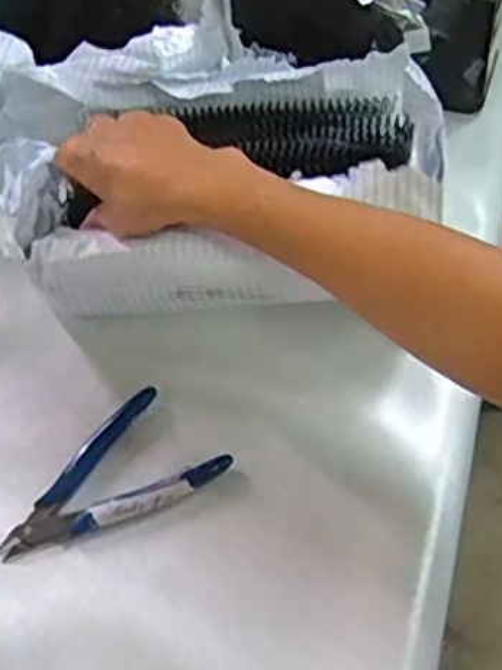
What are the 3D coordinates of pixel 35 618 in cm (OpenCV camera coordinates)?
(-10.7, 14.1, 42.6)

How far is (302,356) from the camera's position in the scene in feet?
1.68

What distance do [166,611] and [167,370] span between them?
14.9 centimetres

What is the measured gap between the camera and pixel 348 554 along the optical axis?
0.44m

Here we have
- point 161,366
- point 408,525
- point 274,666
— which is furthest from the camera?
point 161,366

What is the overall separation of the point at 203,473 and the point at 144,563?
5.7 cm

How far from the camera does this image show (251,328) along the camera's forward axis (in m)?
0.53

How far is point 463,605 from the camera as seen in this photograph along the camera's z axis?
1236mm

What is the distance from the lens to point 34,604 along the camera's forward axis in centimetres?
43.1

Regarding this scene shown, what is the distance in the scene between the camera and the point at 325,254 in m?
0.41

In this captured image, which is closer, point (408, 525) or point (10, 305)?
point (408, 525)

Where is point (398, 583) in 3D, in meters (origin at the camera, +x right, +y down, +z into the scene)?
(0.075, 0.126, 0.427)

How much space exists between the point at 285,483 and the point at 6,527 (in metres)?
0.15

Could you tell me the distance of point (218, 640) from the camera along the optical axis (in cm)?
41.3

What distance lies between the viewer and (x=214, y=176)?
0.44m

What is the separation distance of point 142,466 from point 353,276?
16.1 centimetres

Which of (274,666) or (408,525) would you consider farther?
(408,525)

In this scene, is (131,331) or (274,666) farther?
(131,331)

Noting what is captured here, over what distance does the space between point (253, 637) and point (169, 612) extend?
0.04 m

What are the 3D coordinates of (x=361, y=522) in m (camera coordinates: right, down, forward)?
(0.059, 0.100, 0.450)

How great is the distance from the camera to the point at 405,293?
1.301ft

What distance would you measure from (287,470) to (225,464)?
0.04 m

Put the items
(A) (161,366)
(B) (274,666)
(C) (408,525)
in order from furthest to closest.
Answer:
1. (A) (161,366)
2. (C) (408,525)
3. (B) (274,666)
